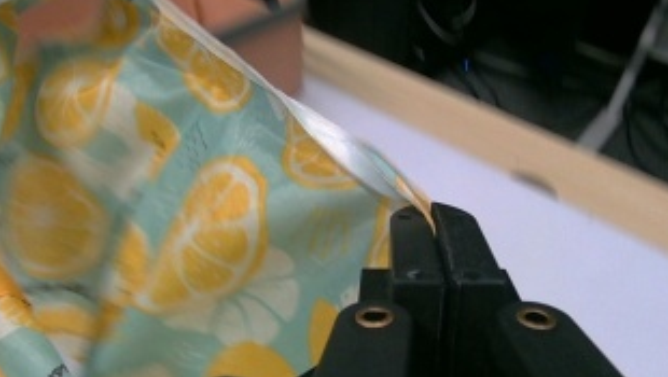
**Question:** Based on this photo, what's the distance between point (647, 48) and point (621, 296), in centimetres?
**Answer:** 151.3 centimetres

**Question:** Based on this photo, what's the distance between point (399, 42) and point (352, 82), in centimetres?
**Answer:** 108.6 centimetres

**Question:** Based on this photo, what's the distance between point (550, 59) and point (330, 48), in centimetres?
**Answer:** 140.7 centimetres

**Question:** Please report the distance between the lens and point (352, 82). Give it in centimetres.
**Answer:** 47.5 centimetres

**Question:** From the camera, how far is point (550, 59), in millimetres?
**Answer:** 1647 millimetres

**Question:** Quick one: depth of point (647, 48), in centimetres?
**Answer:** 142.2 centimetres

